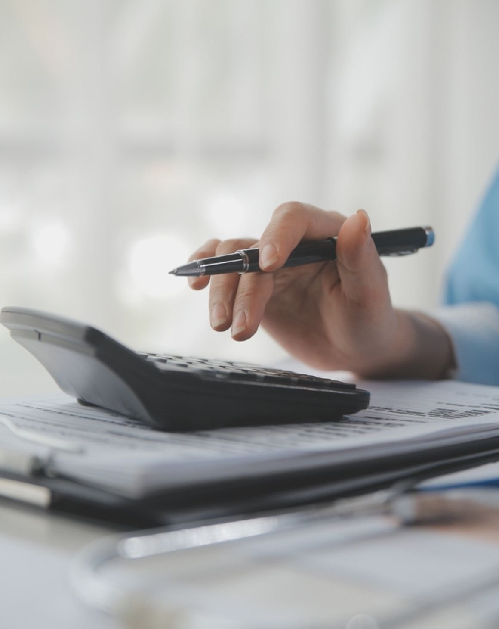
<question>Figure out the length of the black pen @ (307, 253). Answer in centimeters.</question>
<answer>13.5 centimeters.</answer>
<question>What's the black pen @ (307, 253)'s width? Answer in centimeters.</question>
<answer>1.1 centimeters.</answer>
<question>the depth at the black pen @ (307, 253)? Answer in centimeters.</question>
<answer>54.1 centimeters.</answer>
